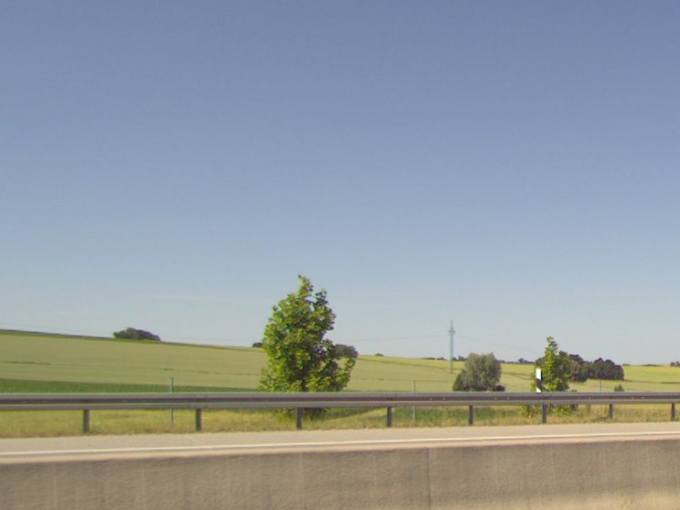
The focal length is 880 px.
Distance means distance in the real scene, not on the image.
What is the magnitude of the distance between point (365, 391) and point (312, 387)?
3.96 m

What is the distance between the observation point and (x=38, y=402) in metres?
17.7

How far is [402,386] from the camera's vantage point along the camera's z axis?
64.9ft

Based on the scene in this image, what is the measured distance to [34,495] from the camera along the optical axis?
5757mm

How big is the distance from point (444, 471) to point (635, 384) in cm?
1674

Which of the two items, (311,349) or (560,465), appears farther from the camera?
(311,349)

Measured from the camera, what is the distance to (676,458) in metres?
7.23

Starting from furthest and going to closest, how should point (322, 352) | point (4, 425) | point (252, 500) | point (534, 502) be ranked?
point (322, 352), point (4, 425), point (534, 502), point (252, 500)

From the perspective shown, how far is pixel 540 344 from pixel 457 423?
11.9 meters

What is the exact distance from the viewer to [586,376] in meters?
23.3

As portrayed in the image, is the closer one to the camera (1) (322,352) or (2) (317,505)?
(2) (317,505)

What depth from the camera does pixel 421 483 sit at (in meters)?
6.49

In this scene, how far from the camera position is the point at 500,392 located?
67.3 feet

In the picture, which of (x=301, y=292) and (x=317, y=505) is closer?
(x=317, y=505)

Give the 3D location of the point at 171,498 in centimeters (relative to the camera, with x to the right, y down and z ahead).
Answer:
(-107, 153, 598)

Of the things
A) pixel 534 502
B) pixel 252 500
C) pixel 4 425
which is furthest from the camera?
pixel 4 425

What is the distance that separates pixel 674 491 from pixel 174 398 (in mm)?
12840

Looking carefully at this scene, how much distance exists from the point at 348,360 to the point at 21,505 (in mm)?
19193

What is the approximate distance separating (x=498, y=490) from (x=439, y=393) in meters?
13.5

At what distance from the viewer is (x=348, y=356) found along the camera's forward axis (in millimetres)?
24790

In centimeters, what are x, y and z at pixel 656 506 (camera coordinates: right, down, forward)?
(264, 204, 695)

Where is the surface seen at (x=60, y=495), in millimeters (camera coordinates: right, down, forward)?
(-1662, 1423, 5776)

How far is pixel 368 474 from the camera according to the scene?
6.37 m
